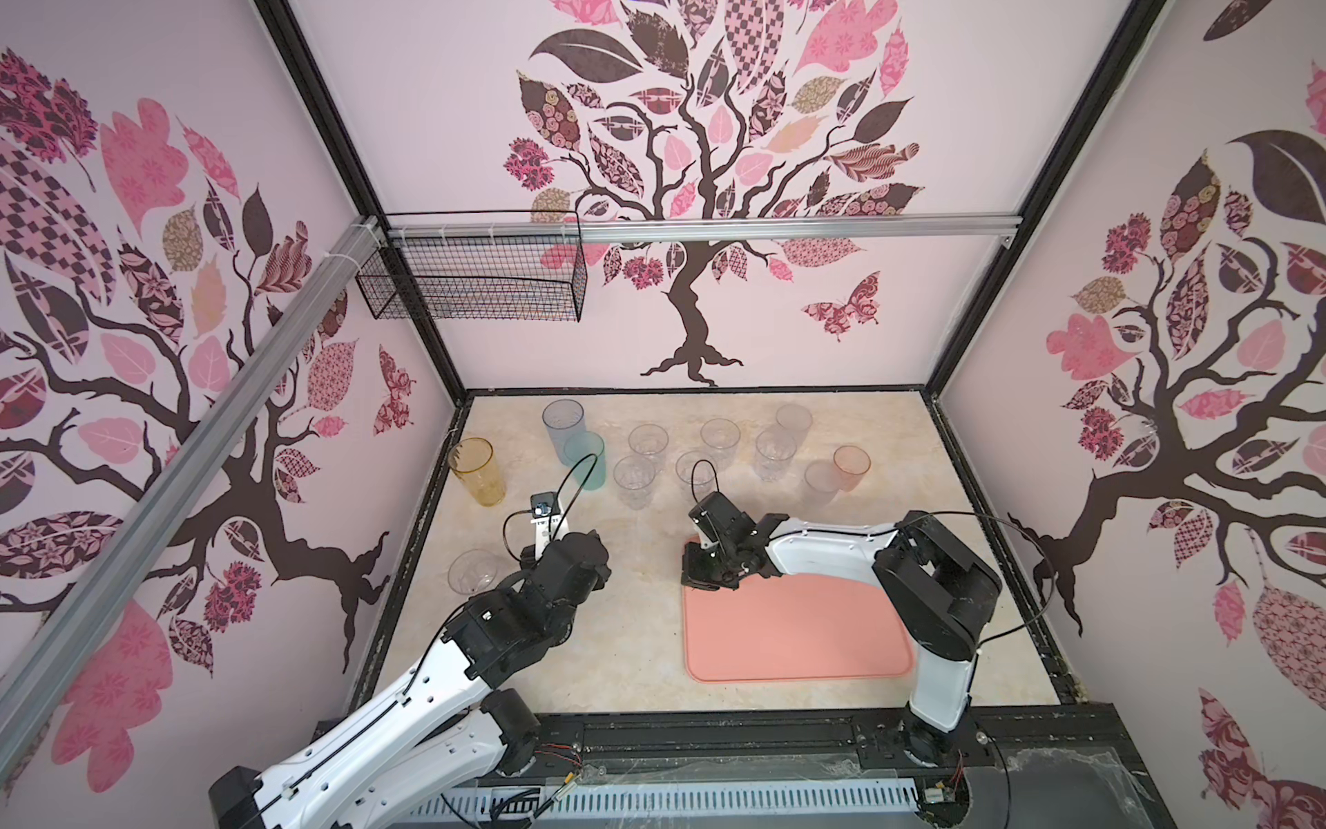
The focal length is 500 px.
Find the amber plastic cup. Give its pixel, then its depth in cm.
(477, 467), 92.1 cm
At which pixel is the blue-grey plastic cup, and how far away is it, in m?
(563, 419), 1.043 m
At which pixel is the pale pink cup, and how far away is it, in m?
(822, 477), 0.988 m
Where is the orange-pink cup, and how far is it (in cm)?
(852, 463), 100.6 cm
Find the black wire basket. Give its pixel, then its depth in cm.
(543, 278), 81.6 cm
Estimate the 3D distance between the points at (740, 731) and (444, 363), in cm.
97.1
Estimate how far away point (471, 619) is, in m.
0.51
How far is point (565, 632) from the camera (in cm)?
56.9
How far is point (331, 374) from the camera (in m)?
0.82
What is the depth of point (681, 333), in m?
1.16
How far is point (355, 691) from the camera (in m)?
0.85
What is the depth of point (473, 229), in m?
0.92
